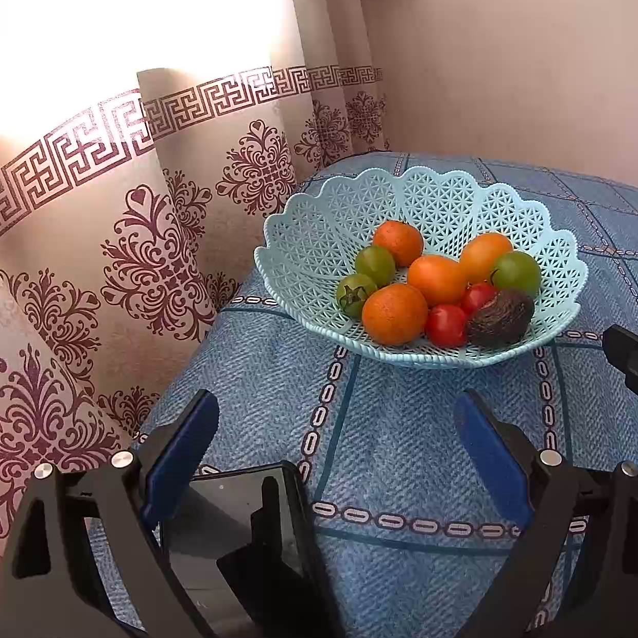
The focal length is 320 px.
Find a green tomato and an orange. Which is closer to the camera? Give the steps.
Green tomato: at (356, 289), depth ≈ 19.7 cm
Orange: at (395, 312), depth ≈ 17.1 cm
Depths: 17.1 < 19.7
Closer: orange
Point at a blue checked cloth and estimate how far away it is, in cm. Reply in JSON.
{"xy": [413, 537], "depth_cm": 10.9}
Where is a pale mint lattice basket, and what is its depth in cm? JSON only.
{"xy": [315, 240], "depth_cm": 25.1}
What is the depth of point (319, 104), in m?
0.54
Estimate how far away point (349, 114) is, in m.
0.71
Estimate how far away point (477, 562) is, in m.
0.09
